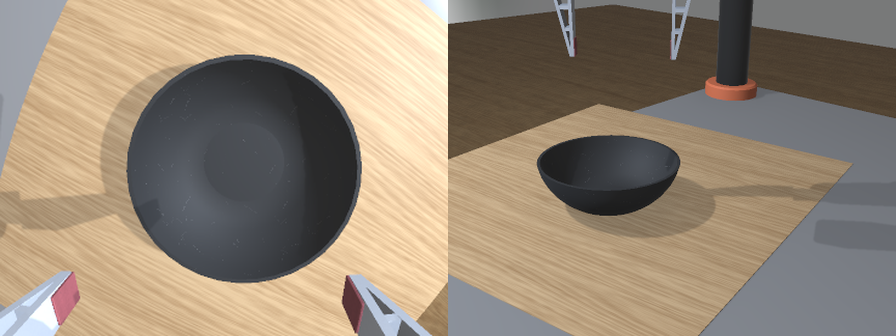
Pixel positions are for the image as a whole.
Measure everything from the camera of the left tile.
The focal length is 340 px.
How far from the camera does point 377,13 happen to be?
22.0 centimetres

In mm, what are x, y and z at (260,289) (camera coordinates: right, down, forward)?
(31, 101, 273)

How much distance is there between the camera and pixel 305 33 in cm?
22.7

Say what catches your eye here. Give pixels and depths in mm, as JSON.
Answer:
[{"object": "bowl", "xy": [244, 169], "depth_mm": 247}]

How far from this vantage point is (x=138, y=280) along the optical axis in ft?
0.91

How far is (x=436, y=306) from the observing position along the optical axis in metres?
0.98

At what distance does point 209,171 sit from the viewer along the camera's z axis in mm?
249

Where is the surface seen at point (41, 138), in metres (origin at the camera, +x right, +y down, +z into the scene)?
(-0.149, -0.026, 0.254)

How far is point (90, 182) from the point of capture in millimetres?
260

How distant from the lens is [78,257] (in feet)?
0.91

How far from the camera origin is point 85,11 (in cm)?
23.0
